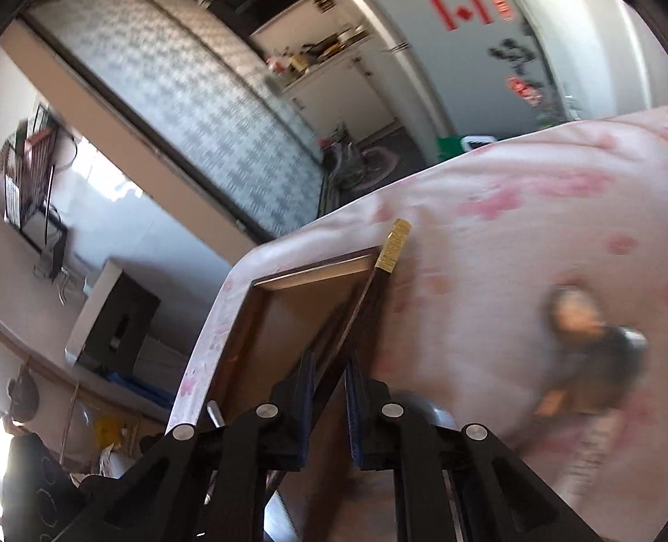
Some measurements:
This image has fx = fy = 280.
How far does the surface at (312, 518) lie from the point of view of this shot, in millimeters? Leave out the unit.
128

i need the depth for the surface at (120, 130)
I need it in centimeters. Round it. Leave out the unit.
50

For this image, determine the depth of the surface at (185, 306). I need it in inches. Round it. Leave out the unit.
35

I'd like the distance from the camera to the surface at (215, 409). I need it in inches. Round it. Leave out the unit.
9

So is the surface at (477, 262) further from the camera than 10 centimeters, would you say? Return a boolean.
true

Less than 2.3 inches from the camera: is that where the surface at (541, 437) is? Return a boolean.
false

